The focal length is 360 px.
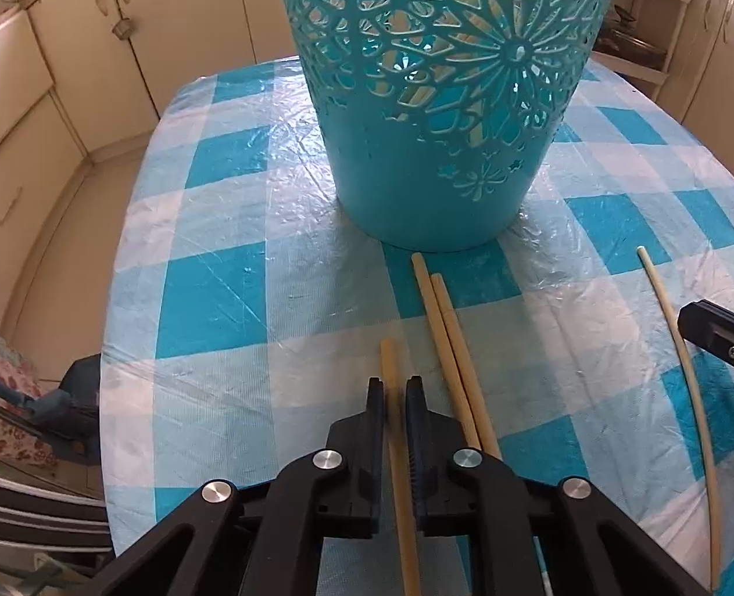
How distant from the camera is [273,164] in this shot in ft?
0.68

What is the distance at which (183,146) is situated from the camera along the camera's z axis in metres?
0.23

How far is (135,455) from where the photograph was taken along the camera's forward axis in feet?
0.39

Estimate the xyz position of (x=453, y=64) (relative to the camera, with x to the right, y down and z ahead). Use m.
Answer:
(0.023, -0.064, 0.081)

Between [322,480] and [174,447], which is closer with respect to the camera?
[322,480]

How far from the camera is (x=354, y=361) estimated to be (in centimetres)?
13.9

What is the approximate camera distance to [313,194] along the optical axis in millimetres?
190

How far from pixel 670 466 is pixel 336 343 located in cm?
15.7

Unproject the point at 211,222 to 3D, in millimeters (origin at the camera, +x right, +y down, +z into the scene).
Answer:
(-87, -42, 183)

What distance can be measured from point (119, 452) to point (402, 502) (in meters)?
0.12

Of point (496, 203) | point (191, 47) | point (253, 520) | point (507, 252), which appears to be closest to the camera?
point (253, 520)

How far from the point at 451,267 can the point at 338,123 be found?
81mm

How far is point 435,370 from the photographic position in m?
0.14

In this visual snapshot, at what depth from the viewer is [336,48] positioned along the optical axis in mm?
89

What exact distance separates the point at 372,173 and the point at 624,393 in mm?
140

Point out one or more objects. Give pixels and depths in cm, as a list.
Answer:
- tall teal cut-out basket (438,94): 9.2 cm

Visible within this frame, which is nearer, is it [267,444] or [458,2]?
[458,2]

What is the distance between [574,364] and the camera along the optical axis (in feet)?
0.43
